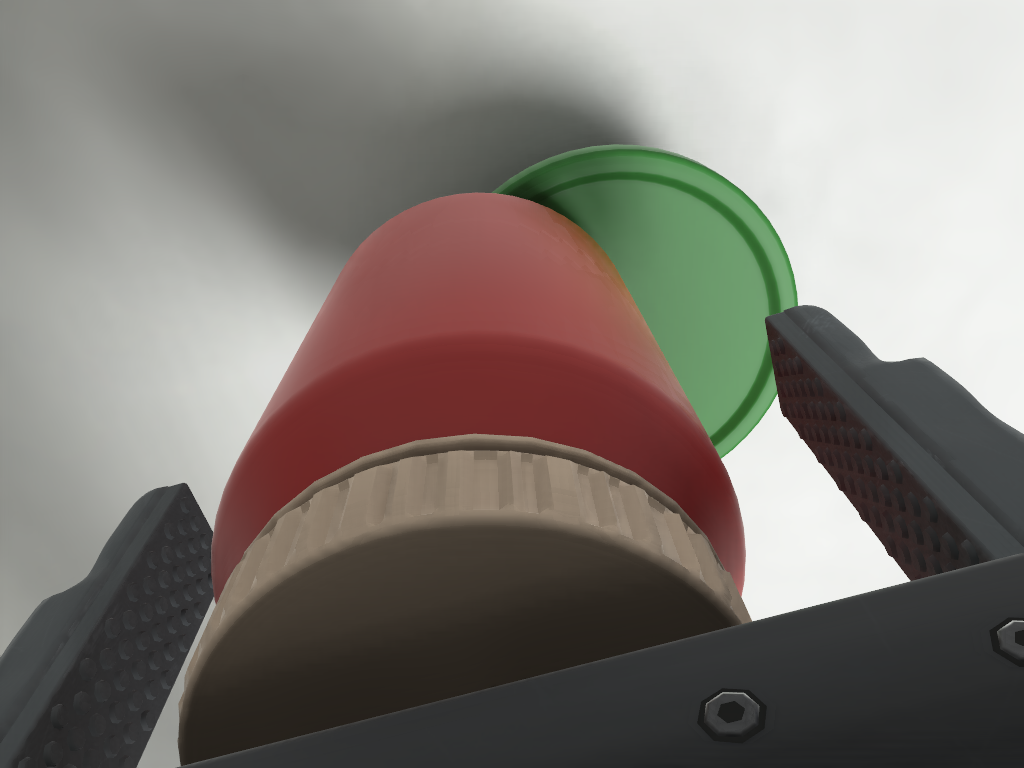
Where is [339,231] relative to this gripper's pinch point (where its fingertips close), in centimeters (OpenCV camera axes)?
(-4.8, -5.9, 9.9)

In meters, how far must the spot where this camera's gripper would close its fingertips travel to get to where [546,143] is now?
0.12

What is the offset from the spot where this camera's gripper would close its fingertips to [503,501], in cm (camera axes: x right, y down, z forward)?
(0.5, 0.0, -7.7)

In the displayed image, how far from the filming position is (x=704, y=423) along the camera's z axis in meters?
0.22

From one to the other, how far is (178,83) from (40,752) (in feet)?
0.63

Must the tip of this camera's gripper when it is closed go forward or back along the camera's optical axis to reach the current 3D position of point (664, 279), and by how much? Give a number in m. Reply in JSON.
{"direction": "forward", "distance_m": 0.049}

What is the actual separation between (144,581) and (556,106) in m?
0.17

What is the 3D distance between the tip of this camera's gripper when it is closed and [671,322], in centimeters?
7.6

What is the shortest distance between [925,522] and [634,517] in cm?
3.9

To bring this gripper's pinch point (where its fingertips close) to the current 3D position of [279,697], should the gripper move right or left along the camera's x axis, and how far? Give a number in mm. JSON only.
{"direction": "left", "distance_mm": 18}

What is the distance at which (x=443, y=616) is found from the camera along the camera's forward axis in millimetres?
80

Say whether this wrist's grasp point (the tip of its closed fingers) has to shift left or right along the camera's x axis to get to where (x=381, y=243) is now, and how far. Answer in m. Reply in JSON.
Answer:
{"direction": "left", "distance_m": 0.021}

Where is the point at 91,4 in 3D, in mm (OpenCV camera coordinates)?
(-115, -104, 226)

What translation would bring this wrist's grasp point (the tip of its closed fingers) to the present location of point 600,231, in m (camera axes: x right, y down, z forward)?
(0.027, -0.048, 0.043)

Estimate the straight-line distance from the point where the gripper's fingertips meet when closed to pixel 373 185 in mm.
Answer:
124

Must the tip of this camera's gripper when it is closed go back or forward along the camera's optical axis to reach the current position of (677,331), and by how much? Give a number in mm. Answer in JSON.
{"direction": "forward", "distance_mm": 55}

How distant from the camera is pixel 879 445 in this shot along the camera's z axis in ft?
0.34

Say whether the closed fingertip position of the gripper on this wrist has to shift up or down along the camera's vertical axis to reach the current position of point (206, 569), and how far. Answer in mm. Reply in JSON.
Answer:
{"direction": "down", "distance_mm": 23}

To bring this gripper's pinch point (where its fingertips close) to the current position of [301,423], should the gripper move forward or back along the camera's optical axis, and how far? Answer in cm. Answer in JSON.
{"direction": "back", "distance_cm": 5.4}

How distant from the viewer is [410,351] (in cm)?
10.1
